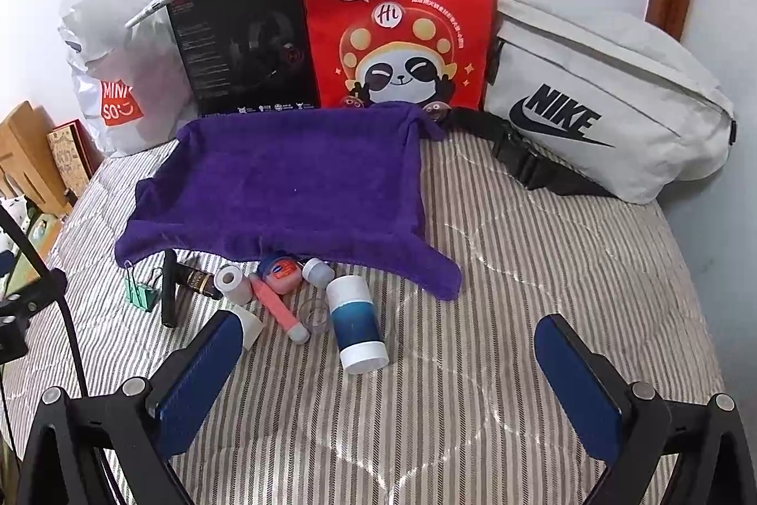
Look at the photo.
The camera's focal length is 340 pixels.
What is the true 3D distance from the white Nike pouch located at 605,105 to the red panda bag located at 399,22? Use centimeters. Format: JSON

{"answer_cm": 26}

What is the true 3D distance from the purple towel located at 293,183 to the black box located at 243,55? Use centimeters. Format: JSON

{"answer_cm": 21}

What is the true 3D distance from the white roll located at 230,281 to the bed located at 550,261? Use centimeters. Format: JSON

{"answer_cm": 31}

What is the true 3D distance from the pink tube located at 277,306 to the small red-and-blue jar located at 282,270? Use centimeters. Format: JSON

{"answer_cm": 3}

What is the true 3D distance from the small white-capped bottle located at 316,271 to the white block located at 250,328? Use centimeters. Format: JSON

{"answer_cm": 8}

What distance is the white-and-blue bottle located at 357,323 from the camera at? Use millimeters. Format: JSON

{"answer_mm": 249}

